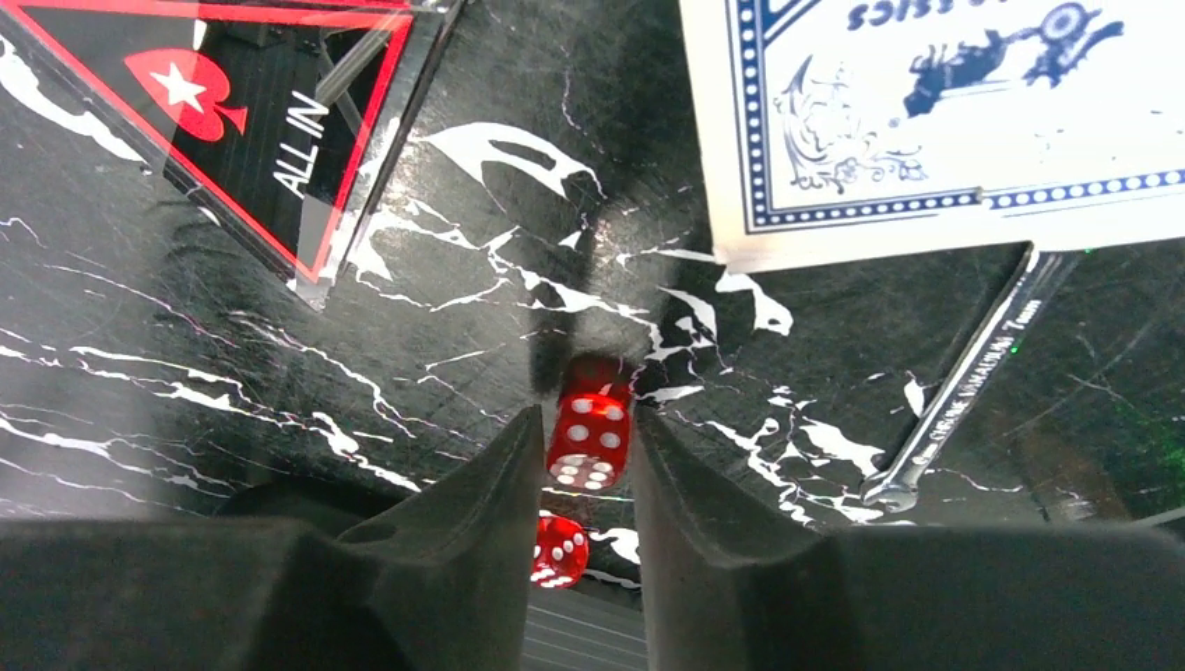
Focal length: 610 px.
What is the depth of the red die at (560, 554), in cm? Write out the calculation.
Physical size ≈ 2.3 cm
Endpoints: (555, 588), (566, 518)
Size in pixels = √((566 − 555)² + (588 − 518)²) = 71 px
Distance from the camera = focal length × physical size / size in pixels = 610 × 2.3 / 71 = 19.8 cm
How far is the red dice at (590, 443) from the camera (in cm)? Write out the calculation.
Physical size ≈ 3.1 cm
Endpoints: (580, 489), (609, 359)
Size in pixels = √((609 − 580)² + (489 − 359)²) = 133 px
Distance from the camera = focal length × physical size / size in pixels = 610 × 3.1 / 133 = 14.2 cm
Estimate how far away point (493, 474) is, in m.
0.099
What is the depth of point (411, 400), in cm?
15.9
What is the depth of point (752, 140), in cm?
7.6
